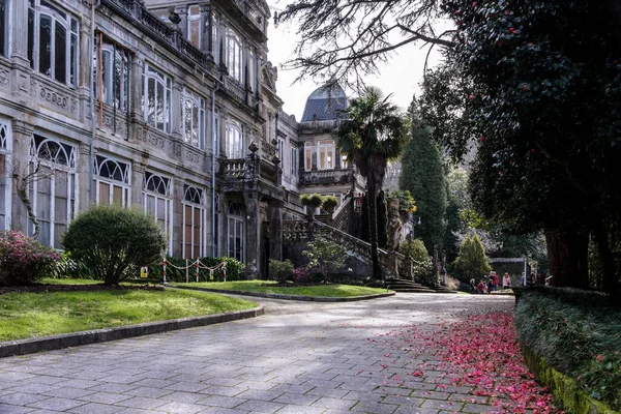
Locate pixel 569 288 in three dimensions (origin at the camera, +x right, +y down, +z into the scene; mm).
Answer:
(5716, 1791, 12695)

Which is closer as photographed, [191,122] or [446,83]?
[446,83]

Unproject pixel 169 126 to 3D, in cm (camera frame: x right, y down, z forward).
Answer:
(-583, -331, 2377)

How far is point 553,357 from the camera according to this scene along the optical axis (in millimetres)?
4965

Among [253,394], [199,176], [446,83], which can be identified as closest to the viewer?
[253,394]

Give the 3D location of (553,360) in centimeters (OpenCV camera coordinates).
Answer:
(208, 131, 493)

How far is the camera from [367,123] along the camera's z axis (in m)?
31.1

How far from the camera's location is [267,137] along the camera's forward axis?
3819 cm

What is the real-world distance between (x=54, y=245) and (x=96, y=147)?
3.55 meters

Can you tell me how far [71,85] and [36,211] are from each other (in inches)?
166

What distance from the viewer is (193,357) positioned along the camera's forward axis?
23.3 feet

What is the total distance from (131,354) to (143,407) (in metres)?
2.82

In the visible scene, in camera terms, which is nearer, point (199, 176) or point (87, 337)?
point (87, 337)

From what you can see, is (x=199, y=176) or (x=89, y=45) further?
(x=199, y=176)

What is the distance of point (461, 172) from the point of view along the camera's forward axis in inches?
3088

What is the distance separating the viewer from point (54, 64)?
16656 millimetres

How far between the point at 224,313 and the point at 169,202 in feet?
41.1

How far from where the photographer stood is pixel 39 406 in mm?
4629

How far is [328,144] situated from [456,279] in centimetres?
1646

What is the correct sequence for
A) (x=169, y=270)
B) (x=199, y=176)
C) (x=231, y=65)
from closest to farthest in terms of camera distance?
(x=169, y=270) < (x=199, y=176) < (x=231, y=65)

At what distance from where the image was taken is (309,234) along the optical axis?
3089 centimetres

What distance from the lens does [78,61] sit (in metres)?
17.7

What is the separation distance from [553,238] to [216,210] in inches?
620
